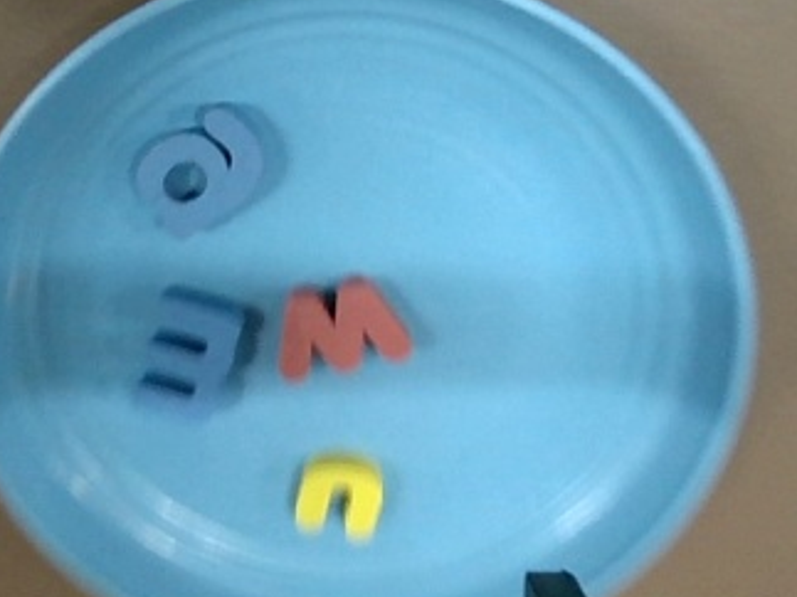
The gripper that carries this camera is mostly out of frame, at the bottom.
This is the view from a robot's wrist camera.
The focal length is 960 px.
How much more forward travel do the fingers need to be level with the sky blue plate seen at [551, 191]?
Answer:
About 7.9 cm
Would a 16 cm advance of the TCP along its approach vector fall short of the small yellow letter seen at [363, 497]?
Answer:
No
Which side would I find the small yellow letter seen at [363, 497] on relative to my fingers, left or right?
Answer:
Right
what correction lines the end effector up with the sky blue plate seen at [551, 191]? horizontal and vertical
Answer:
Right 7.1 cm, then up 6.3 cm
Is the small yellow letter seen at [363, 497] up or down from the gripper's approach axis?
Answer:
Down
